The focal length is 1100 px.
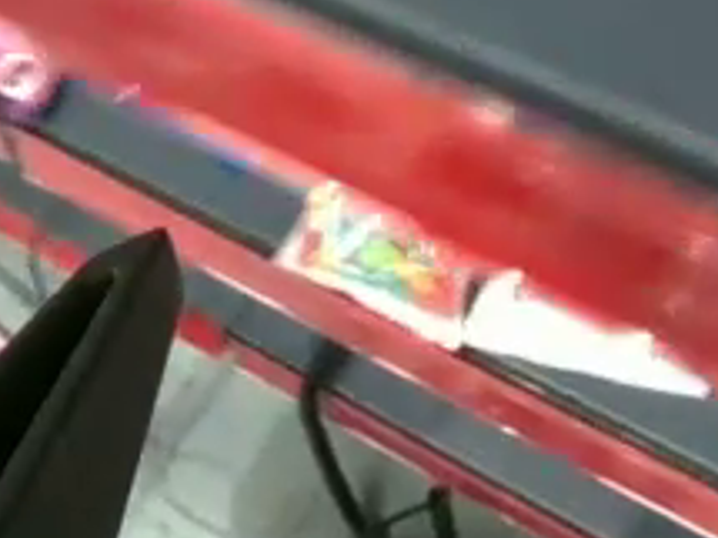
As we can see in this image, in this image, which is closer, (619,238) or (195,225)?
(619,238)

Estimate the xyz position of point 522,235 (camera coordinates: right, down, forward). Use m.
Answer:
(0.032, -0.006, 0.207)

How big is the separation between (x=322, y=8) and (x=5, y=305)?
1209 mm

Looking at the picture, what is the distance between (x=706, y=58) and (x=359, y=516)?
0.974 m

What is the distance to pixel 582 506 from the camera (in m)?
0.986

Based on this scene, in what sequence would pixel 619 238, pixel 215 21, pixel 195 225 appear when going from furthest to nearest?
pixel 195 225, pixel 215 21, pixel 619 238

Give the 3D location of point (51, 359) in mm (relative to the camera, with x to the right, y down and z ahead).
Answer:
(-28, 9, 109)

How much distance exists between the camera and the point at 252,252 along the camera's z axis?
0.698 m

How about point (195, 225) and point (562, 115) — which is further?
point (195, 225)

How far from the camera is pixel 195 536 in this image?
1.233 metres

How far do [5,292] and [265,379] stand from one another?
1.313ft

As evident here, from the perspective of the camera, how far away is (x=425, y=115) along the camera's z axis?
0.211 m

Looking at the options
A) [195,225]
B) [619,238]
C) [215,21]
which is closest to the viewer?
[619,238]

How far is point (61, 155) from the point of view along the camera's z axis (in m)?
0.767

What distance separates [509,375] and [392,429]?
0.464 meters

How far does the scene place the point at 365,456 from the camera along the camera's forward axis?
1.128 metres

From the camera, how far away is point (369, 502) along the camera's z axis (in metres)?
1.122

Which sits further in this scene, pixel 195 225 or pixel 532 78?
pixel 195 225

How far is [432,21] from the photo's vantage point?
0.212m

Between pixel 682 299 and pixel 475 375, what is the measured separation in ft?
1.444

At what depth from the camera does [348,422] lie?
3.600 feet

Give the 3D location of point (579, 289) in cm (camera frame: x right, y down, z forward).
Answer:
(4.3, 0.4, 20.5)

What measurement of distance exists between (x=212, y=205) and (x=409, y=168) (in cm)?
50.7
